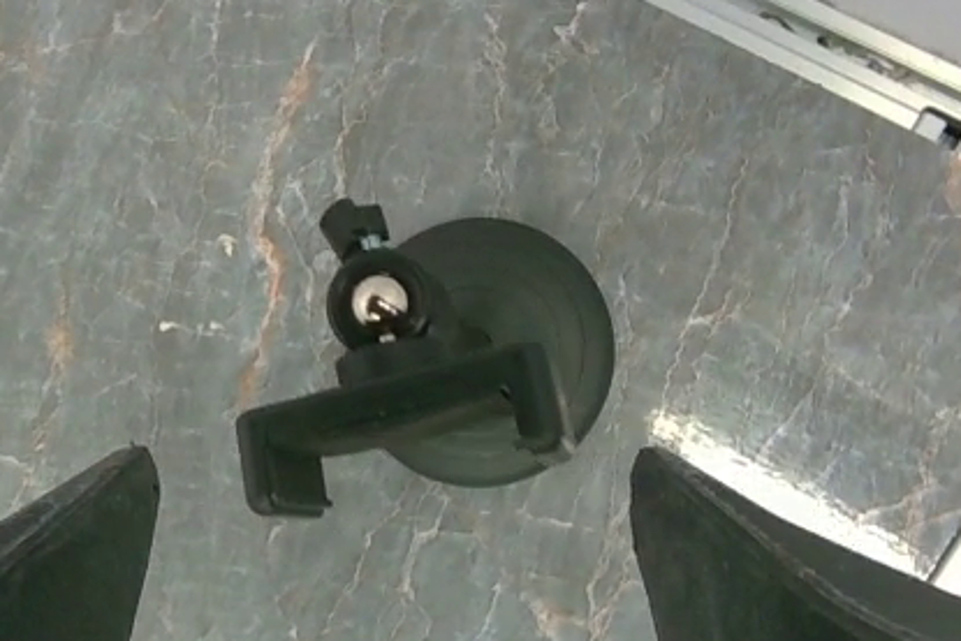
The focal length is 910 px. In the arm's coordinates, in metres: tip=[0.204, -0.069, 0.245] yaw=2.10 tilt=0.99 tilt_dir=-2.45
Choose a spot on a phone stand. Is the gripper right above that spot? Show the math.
Phone stand: pixel (445, 378)
Spot straight below the gripper: (532, 454)
Offset right in the image: about 0.000 m
Offset up in the image: about 0.018 m
Image right, in the arm's axes = (cos(yaw), sin(yaw)) = (cos(2.10), sin(2.10)) = (-0.505, 0.863)
Image up, in the arm's axes = (-sin(yaw), cos(yaw)) = (-0.863, -0.505)
Move = offset right * image right + offset up * image up = 0.000 * (-0.505, 0.863) + 0.018 * (-0.863, -0.505) = (-0.016, -0.009) m
New position = tip + move = (0.204, -0.069) + (-0.016, -0.009) = (0.188, -0.078) m
Distance to move = sqrt((-0.016)^2 + (-0.009)^2) = 0.018 m
Lined up (within 0.02 m)? 0.018 < 0.02, so yes
